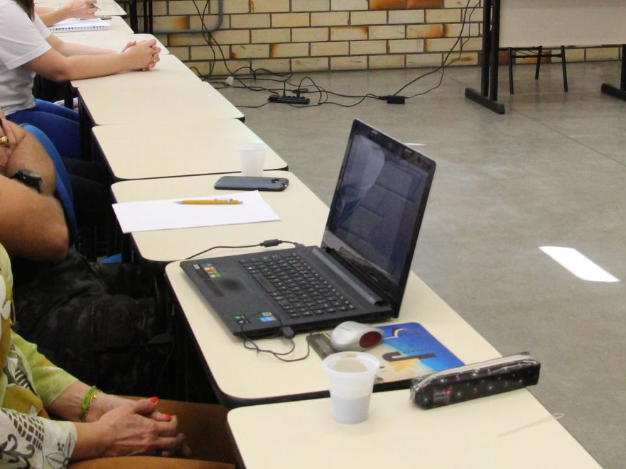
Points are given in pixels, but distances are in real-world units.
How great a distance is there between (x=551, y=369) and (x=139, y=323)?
54.3 inches

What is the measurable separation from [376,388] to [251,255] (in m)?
0.58

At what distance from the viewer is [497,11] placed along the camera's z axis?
6.61 metres

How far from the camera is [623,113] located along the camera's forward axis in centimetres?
662

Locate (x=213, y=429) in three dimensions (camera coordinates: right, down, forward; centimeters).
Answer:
(-17, 34, 200)

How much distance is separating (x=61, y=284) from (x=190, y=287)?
1.32 feet

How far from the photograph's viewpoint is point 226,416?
1832mm

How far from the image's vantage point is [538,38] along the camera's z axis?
6.76 meters

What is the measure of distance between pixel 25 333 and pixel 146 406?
0.46 metres

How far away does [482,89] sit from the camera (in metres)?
6.99

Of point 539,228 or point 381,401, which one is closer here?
point 381,401

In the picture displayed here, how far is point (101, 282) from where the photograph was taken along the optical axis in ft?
8.11

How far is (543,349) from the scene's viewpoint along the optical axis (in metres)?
3.34

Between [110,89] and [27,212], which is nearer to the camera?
[27,212]

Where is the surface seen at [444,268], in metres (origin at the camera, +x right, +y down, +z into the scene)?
(0.48, 0.12, 4.03)

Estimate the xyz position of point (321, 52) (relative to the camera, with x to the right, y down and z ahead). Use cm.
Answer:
(6, -134, 804)

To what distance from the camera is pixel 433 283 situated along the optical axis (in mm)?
3869

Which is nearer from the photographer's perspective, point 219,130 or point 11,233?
point 11,233

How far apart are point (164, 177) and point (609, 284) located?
1.80 meters

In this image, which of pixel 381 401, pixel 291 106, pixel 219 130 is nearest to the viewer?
pixel 381 401

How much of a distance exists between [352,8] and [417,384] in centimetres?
669

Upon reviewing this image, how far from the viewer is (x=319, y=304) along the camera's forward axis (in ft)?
6.21

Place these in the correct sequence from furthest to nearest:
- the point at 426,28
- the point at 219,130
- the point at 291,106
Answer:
the point at 426,28 → the point at 291,106 → the point at 219,130
